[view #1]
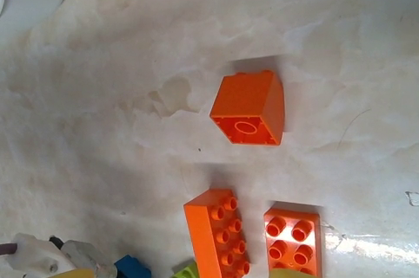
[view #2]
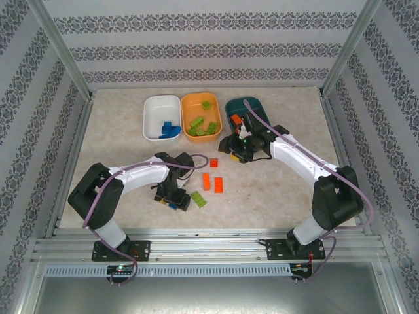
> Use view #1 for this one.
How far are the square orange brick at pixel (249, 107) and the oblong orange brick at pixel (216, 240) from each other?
~3.5 inches
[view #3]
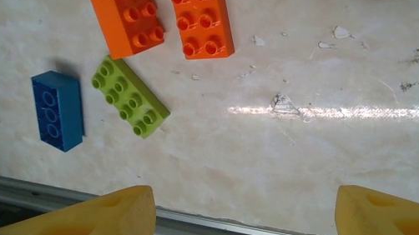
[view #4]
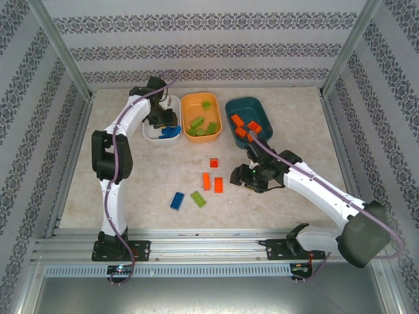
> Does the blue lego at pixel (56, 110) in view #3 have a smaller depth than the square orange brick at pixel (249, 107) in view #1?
No
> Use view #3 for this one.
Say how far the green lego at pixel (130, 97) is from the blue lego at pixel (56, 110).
~3.3 inches
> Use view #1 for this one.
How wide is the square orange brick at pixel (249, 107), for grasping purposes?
~1.6 inches
